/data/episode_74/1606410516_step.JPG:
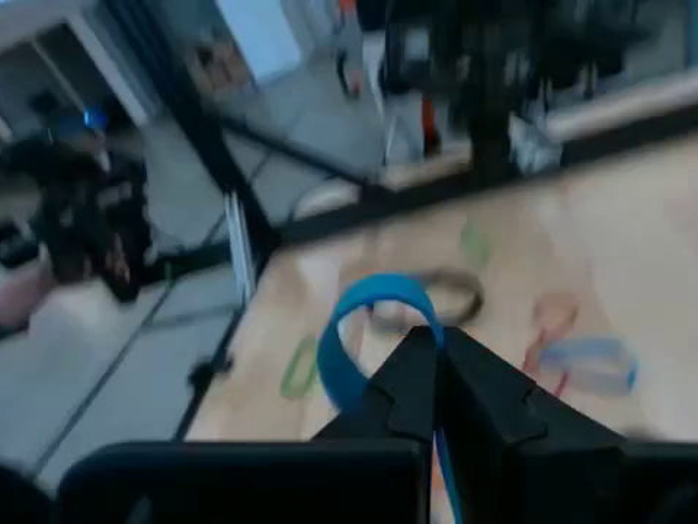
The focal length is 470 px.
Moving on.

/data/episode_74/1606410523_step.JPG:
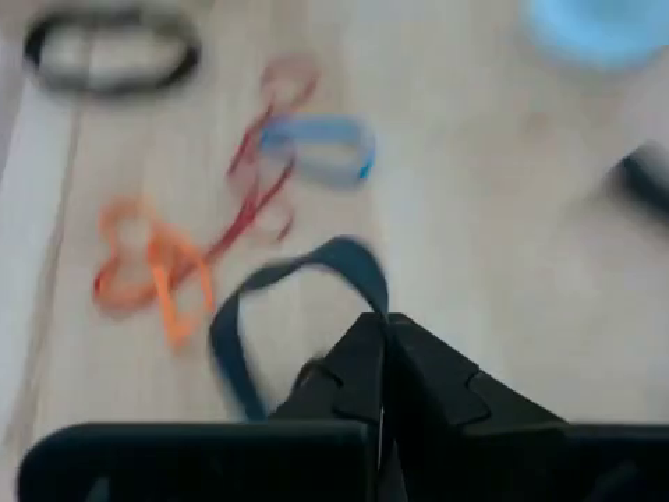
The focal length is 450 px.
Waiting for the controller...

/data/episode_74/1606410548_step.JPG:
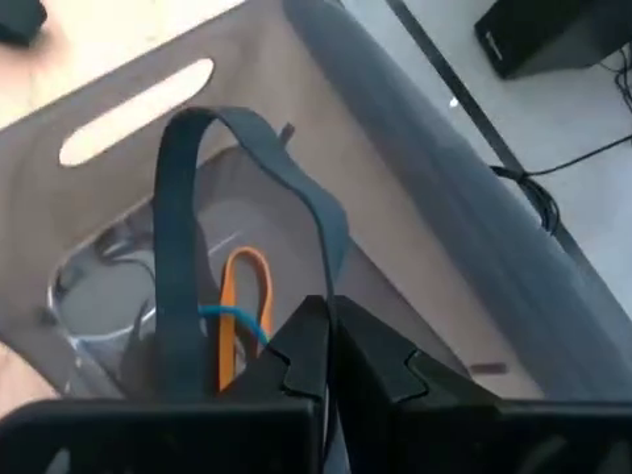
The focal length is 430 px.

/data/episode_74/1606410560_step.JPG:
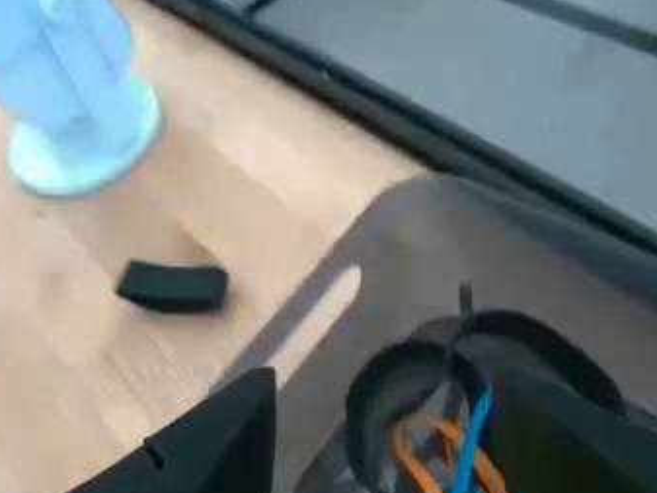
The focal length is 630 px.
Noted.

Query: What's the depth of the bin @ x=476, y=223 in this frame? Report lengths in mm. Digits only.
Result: 234
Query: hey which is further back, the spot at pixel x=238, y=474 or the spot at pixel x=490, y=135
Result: spot at pixel x=490, y=135
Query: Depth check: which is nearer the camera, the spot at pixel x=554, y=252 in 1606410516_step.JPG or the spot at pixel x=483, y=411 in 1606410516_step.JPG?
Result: spot at pixel x=483, y=411 in 1606410516_step.JPG
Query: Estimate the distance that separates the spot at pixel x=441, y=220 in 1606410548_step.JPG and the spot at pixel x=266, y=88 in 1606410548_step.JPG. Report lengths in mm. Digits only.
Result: 109
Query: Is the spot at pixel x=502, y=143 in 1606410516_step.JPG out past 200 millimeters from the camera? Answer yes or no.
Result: yes
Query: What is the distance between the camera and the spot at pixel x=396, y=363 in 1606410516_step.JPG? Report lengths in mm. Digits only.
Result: 84
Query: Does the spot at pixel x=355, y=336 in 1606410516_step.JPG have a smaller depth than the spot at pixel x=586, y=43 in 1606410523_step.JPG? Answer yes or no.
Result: no
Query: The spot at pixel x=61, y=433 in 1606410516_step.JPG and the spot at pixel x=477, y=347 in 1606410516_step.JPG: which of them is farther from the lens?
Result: spot at pixel x=61, y=433 in 1606410516_step.JPG
